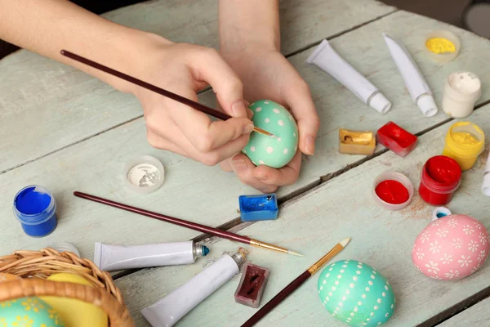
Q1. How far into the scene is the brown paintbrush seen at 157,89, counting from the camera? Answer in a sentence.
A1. The brown paintbrush seen at 157,89 lies at roughly 64 cm from the camera.

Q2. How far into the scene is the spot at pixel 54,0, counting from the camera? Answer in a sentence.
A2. The spot at pixel 54,0 lies at roughly 77 cm from the camera.

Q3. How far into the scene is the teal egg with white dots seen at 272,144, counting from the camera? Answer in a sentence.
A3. The teal egg with white dots seen at 272,144 lies at roughly 70 cm from the camera.

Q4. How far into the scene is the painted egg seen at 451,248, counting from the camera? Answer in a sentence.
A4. The painted egg seen at 451,248 lies at roughly 65 cm from the camera.

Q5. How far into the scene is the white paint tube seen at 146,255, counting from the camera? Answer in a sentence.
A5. The white paint tube seen at 146,255 lies at roughly 68 cm from the camera.

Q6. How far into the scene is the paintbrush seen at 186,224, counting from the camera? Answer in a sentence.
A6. The paintbrush seen at 186,224 lies at roughly 71 cm from the camera.

